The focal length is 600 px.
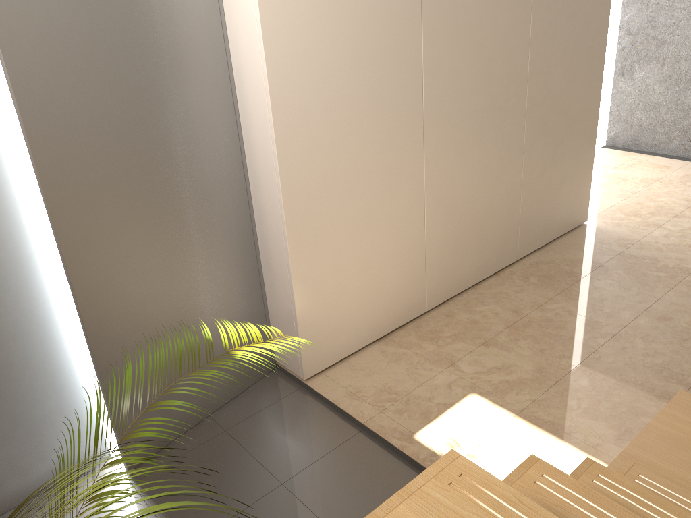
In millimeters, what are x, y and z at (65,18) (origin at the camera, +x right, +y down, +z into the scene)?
(-810, -696, 1732)

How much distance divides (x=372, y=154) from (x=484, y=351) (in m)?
1.04

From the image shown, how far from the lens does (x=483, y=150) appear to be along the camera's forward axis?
3030mm

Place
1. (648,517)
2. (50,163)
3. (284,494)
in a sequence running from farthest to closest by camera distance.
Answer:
(284,494) → (50,163) → (648,517)

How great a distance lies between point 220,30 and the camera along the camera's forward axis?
7.08ft

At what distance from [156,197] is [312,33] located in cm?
81

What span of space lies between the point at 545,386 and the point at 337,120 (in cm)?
140

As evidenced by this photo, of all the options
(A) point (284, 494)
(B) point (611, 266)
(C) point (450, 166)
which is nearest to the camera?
(A) point (284, 494)

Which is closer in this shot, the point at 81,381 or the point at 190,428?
the point at 81,381

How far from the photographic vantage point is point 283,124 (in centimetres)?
219

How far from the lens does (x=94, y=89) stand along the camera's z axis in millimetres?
1845

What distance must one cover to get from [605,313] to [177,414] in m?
2.09

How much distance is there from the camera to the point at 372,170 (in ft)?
8.38

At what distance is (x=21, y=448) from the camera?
2109 millimetres

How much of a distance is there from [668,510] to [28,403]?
196cm

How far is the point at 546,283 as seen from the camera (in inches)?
130

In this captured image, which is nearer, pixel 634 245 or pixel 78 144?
pixel 78 144

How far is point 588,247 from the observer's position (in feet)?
12.0

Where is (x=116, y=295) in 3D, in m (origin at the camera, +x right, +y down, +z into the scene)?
(-0.79, 0.12, 2.06)

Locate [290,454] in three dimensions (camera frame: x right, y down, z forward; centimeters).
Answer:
(-21, 75, 230)

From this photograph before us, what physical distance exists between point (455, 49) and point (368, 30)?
0.54 m

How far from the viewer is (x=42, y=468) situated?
218 cm

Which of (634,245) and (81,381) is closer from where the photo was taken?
(81,381)
